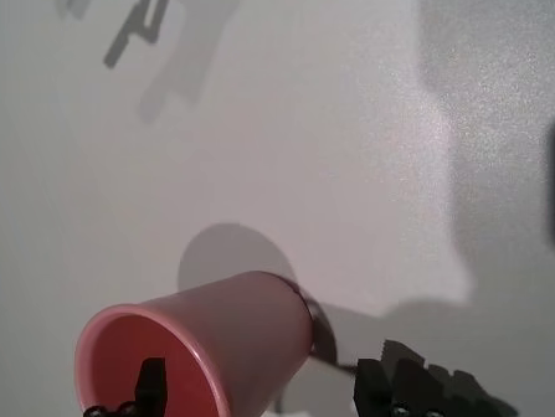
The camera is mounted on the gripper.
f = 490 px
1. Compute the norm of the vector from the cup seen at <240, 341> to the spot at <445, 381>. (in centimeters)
8.8
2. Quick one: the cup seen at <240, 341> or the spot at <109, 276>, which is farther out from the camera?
spot at <109, 276>
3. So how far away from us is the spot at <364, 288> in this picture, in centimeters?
20.3
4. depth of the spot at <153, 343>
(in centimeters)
19.3
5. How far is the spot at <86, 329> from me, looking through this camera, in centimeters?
16.5
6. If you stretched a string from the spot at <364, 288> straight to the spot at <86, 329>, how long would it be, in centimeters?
11.0
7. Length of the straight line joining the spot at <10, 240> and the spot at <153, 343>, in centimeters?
18.0
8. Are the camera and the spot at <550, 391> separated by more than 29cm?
no
